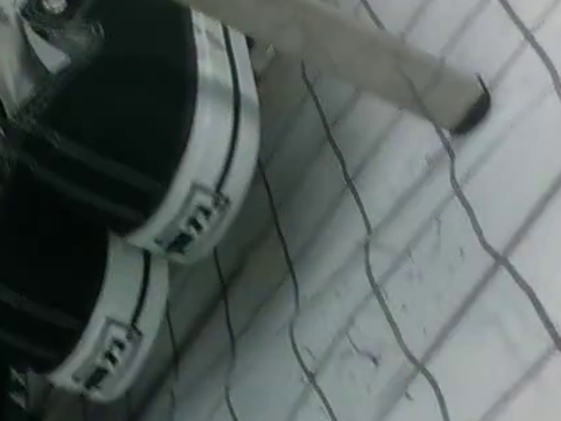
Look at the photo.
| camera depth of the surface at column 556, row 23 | 42.4 cm |
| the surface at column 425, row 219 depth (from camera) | 44.9 cm |
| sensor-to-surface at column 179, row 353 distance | 59.4 cm |
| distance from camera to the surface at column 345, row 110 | 53.4 cm |
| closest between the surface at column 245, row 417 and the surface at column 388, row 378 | the surface at column 388, row 378 |
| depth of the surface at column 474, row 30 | 46.6 cm |
